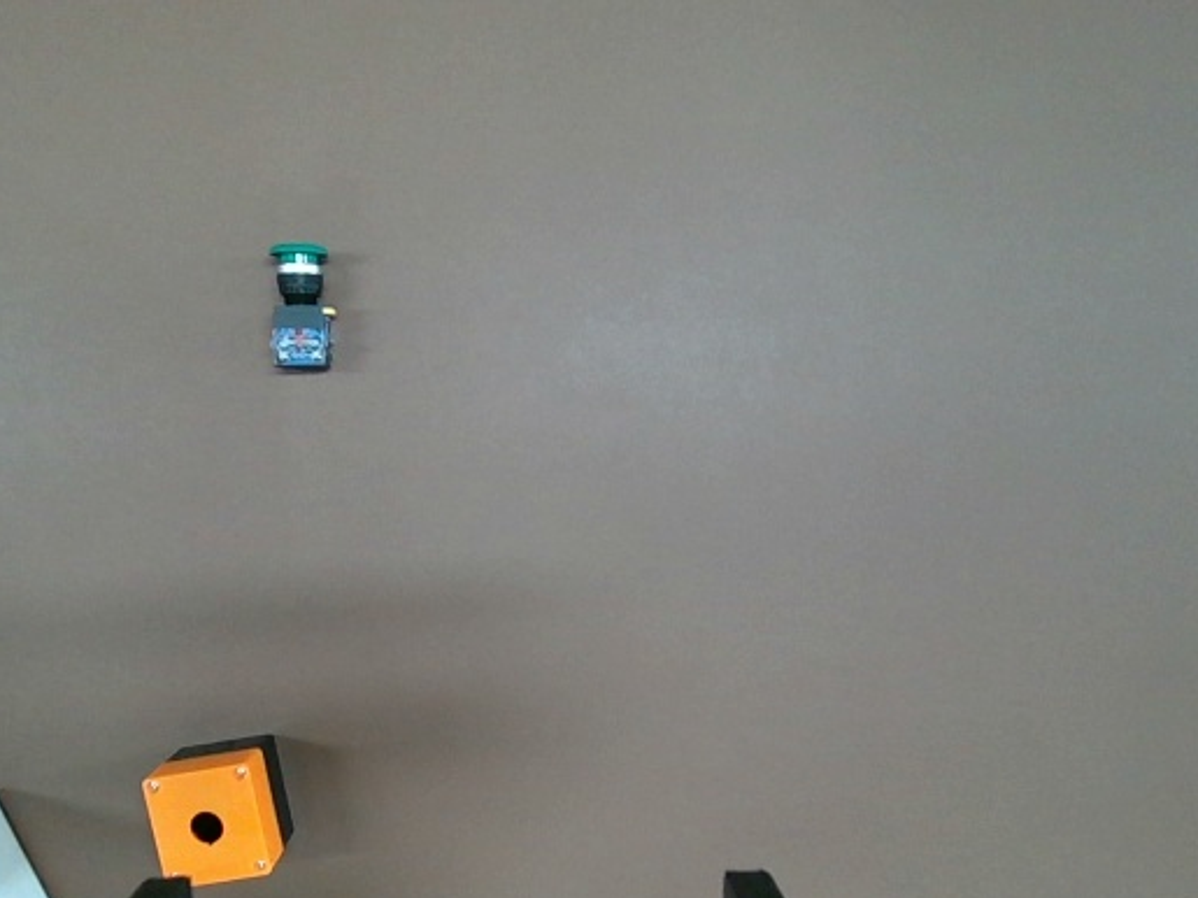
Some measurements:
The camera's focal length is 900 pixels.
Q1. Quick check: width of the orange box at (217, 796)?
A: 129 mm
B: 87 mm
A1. B

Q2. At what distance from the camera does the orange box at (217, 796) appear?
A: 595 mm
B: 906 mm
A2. A

